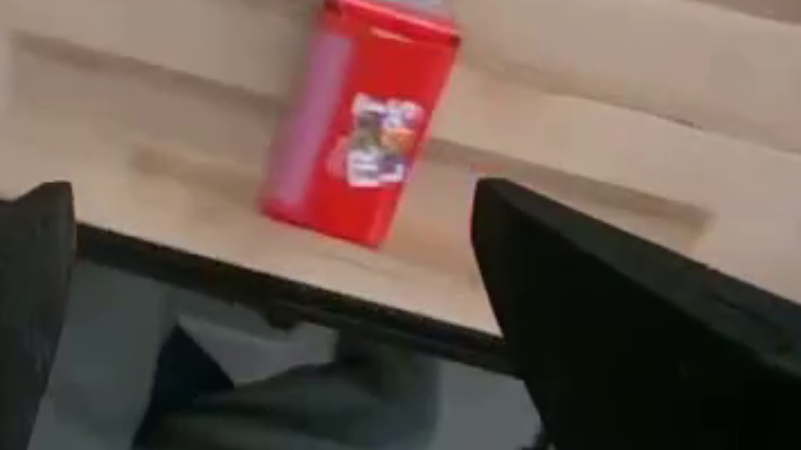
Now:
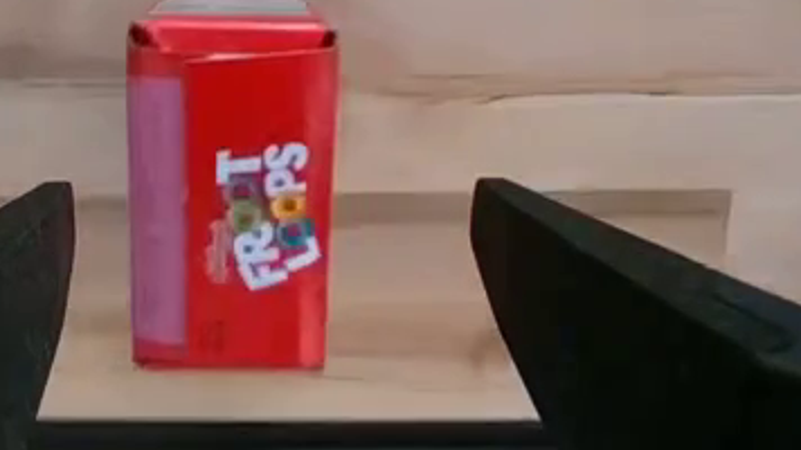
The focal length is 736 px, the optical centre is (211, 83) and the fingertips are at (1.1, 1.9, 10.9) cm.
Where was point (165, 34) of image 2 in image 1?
[348, 8]
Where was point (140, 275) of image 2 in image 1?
[282, 157]
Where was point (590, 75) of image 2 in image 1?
[635, 95]
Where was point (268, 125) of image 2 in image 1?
[398, 86]
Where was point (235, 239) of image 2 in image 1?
[351, 151]
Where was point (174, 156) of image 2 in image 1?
[330, 88]
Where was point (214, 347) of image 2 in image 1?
[315, 216]
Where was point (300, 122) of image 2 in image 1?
[419, 91]
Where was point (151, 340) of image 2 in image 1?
[277, 200]
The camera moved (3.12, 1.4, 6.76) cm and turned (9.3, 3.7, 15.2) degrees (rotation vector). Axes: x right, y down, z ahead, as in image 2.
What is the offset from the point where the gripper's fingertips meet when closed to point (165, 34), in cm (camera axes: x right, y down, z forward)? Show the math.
Match in image 1: (348, 8)
Lens distortion: small
With the camera's turn undone = (348, 8) rotated by (-9.3, -3.7, -15.2) degrees = (291, 100)
Disparity in x = 291 - 165 = 126 px
Pixels from centre = 291 - 211 = 80 px
Depth = (focal length * move right - pixels from centre * move ahead) / disparity = (736 * 3.12 - 80 * 6.76) / 126 = (2296.32 - 540.8) / 126 = 1755.52 / 126 = 13.9 cm
Right of the camera = (x - centre x) * depth / focal length = (165 - 211) * 13.9 / 736 = -0.9 cm
Down from the camera = (y - centre y) * depth / focal length = (34 - 83) * 13.9 / 736 = -0.9 cm
Offset = (right, down, depth) - fingertips = (-0.9, -0.9, 13.9) - (1.1, 1.9, 10.9) = (-2.0, -2.8, 3.0) cm
If I closed now, would that point be between the fingertips? no
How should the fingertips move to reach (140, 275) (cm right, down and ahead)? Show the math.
Match in image 1: (282, 157)
Lens distortion: small
With the camera's turn undone = (282, 157) rotated by (-9.3, -3.7, -15.2) degrees = (269, 263)
Disparity in x = 269 - 140 = 129 px
Pixels from centre = 269 - 211 = 58 px
Depth = (focal length * move right - pixels from centre * move ahead) / disparity = (736 * 3.12 - 58 * 6.76) / 129 = (2296.32 - 392.08) / 129 = 1904.24 / 129 = 14.8 cm
Right of the camera = (x - centre x) * depth / focal length = (140 - 211) * 14.8 / 736 = -1.4 cm
Down from the camera = (y - centre y) * depth / focal length = (275 - 83) * 14.8 / 736 = 3.9 cm
Offset = (right, down, depth) - fingertips = (-1.4, 3.9, 14.8) - (1.1, 1.9, 10.9) = (-2.5, 2.0, 3.9) cm
If I closed now, would that point be between the fingertips? no
